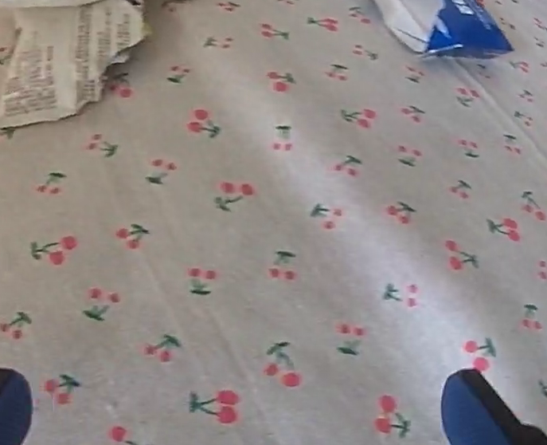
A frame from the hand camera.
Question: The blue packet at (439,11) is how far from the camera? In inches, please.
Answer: about 10.4 inches

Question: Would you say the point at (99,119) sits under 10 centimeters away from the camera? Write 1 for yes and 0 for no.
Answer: 0

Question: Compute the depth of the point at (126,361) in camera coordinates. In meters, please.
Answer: about 0.164 meters

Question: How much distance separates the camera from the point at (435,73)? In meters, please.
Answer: about 0.263 meters

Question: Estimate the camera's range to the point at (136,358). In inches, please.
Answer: about 6.5 inches

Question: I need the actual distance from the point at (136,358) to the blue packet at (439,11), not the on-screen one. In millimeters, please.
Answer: about 251 millimeters

